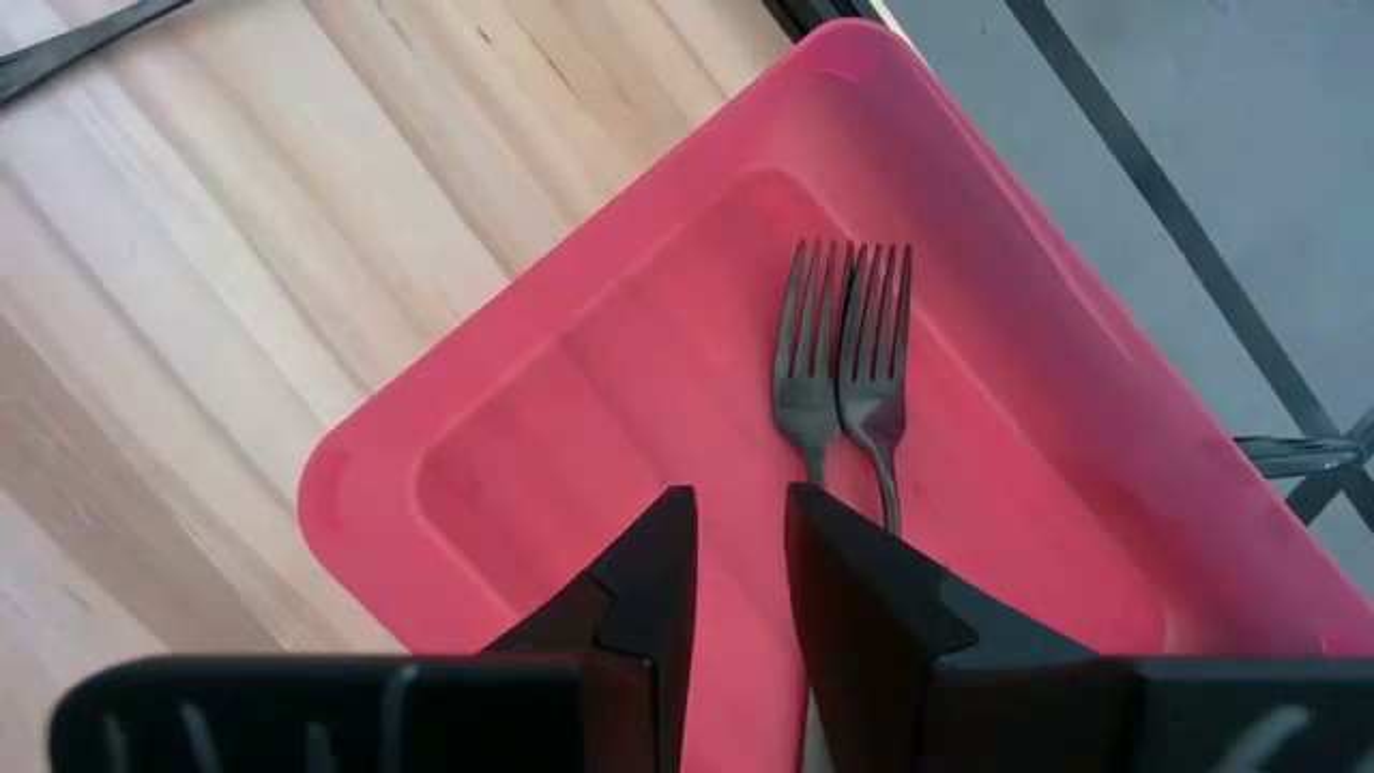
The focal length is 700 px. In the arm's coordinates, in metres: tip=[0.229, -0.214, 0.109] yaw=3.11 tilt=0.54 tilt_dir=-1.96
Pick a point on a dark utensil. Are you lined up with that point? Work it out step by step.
Dark utensil: at (50, 52)
Where the gripper would land: (644, 502)
Error right in the picture ~ -0.171 m
Error up in the picture ~ 0.127 m
Picture right, in the arm's axes = (cos(yaw), sin(yaw)) = (cos(3.11), sin(3.11)) = (-1.000, 0.032)
Picture up, in the arm's axes = (-sin(yaw), cos(yaw)) = (-0.032, -1.000)
Move = error right * picture right + error up * picture up = -0.171 * (-1.000, 0.032) + 0.127 * (-0.032, -1.000) = (0.167, -0.132) m
Target = tip + move = (0.229, -0.214) + (0.167, -0.132) = (0.396, -0.346) m
Distance to move = sqrt(0.167**2 + (-0.132)**2) = 0.213 m
Lined up (within 0.02 m)? 0.213 >= 0.02, so no
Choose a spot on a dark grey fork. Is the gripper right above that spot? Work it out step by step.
Dark grey fork: at (870, 383)
Where the gripper would land: (644, 502)
Error right in the picture ~ 0.075 m
Error up in the picture ~ 0.039 m
Picture right, in the arm's axes = (cos(yaw), sin(yaw)) = (cos(3.11), sin(3.11)) = (-1.000, 0.032)
Picture up, in the arm's axes = (-sin(yaw), cos(yaw)) = (-0.032, -1.000)
Move = error right * picture right + error up * picture up = 0.075 * (-1.000, 0.032) + 0.039 * (-0.032, -1.000) = (-0.076, -0.037) m
Target = tip + move = (0.229, -0.214) + (-0.076, -0.037) = (0.153, -0.251) m
Distance to move = sqrt((-0.076)**2 + (-0.037)**2) = 0.085 m
Lined up (within 0.02 m)? 0.085 >= 0.02, so no
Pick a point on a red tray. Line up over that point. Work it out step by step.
Red tray: at (1089, 501)
Where the gripper would land: (644, 502)
Error right in the picture ~ 0.161 m
Error up in the picture ~ -0.001 m
Picture right, in the arm's axes = (cos(yaw), sin(yaw)) = (cos(3.11), sin(3.11)) = (-1.000, 0.032)
Picture up, in the arm's axes = (-sin(yaw), cos(yaw)) = (-0.032, -1.000)
Move = error right * picture right + error up * picture up = 0.161 * (-1.000, 0.032) + (-0.001) * (-0.032, -1.000) = (-0.161, 0.006) m
Target = tip + move = (0.229, -0.214) + (-0.161, 0.006) = (0.068, -0.208) m
Distance to move = sqrt((-0.161)**2 + 0.006**2) = 0.161 m
Lined up before the move (within 0.02 m)? 0.161 >= 0.02, so no
